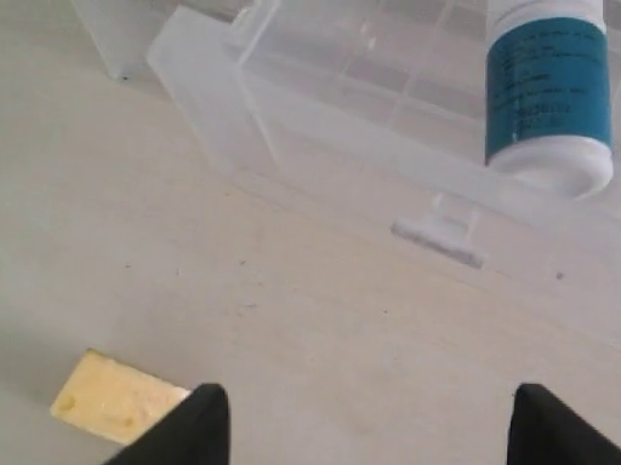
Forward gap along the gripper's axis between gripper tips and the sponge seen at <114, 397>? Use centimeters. Approximately 14.6 centimeters.
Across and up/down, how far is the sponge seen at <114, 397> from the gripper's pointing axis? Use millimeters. Left by 122 millimeters / down by 87 millimeters.
